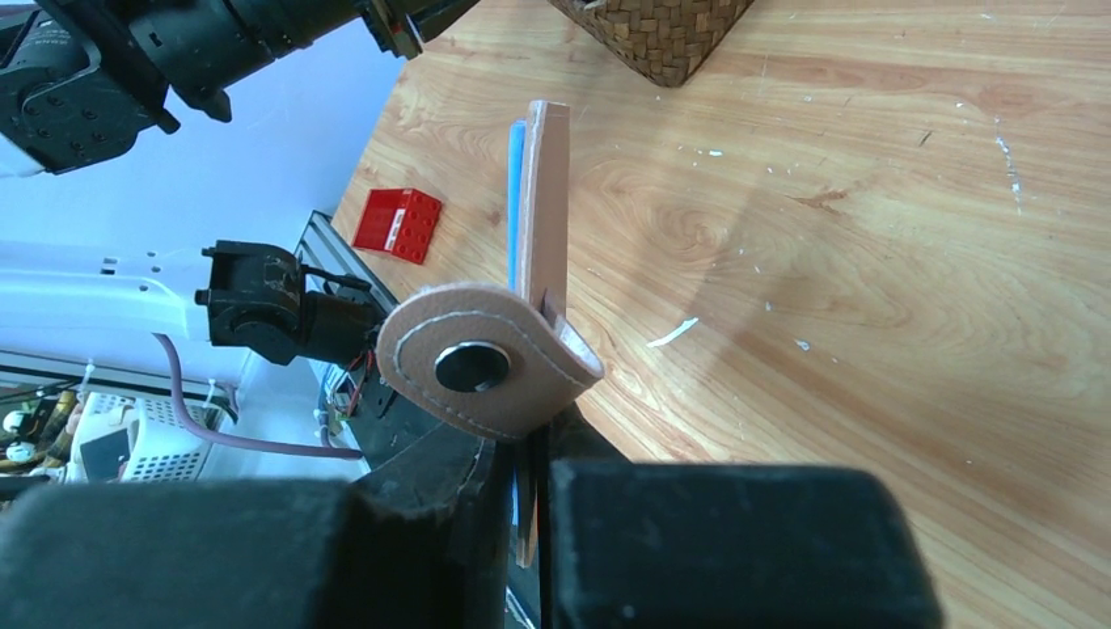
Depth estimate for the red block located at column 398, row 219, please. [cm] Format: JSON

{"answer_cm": 51.1}

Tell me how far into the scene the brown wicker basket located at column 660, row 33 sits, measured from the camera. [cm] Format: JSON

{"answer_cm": 32.0}

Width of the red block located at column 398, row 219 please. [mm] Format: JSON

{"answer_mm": 61}

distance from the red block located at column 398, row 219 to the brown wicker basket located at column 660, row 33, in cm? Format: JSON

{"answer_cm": 28.8}

